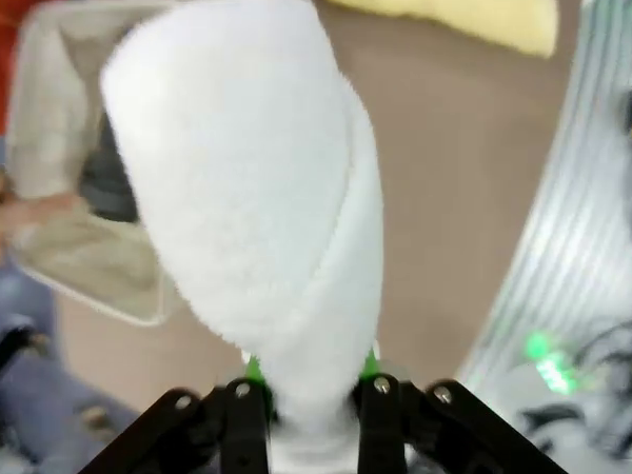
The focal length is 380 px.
Operator: Let me know the depth of the point at (472, 99). Measure in millimeters. Format: JSON
Robot: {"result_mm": 349}
Operator: The point at (130, 194) is how far from the camera? Measure in millimeters. Format: JSON
Robot: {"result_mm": 369}
Operator: What distance separates the point at (476, 172) from the camera? Measure in millimeters. Format: JSON
Robot: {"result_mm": 367}
